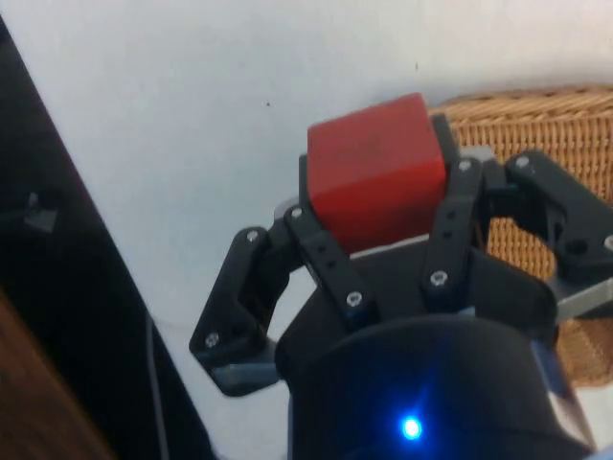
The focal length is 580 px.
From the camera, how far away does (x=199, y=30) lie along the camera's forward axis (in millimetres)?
409

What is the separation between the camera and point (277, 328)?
0.623 m

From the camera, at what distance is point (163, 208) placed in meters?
0.526

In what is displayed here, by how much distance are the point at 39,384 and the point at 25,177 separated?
0.912 m

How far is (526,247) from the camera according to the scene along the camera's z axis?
49.6 cm

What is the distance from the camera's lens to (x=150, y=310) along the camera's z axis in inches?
24.71

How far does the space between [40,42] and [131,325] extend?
1.373 metres

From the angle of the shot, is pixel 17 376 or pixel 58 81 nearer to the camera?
pixel 58 81

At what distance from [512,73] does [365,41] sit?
10.4 centimetres

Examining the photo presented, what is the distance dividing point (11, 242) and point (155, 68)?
4.880 ft

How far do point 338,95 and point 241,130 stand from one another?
0.274 ft

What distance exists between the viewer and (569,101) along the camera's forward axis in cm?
35.2

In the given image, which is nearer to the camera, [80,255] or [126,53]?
[126,53]

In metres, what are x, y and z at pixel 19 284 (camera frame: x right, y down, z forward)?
(-0.883, 0.134, 1.797)

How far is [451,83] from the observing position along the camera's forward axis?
1.360 feet

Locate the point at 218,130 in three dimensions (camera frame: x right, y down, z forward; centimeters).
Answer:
(-7.1, -8.7, 46.4)

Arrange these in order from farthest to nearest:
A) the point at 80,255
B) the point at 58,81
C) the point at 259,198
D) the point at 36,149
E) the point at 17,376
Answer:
1. the point at 80,255
2. the point at 36,149
3. the point at 17,376
4. the point at 259,198
5. the point at 58,81

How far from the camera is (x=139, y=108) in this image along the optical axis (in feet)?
1.503

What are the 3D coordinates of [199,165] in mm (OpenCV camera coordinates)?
(-91, -63, 489)

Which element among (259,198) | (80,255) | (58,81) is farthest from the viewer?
(80,255)

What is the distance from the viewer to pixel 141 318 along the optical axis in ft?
5.538

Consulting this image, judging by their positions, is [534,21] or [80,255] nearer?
[534,21]

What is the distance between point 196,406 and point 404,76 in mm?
521
